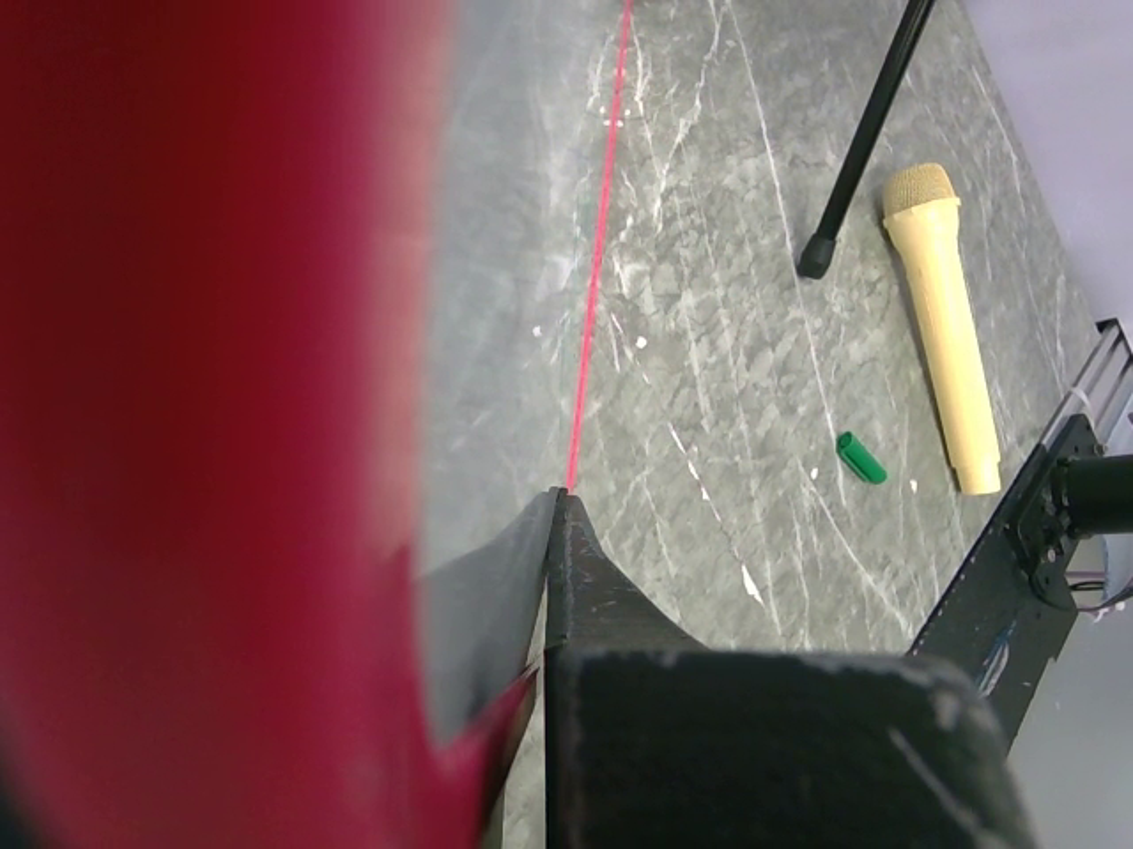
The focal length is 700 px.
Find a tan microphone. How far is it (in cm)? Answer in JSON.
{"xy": [923, 204], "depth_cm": 46.6}
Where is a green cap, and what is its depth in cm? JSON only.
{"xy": [852, 451], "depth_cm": 42.5}
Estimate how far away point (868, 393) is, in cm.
45.5
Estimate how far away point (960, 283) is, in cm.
47.9
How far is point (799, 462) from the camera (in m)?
0.403
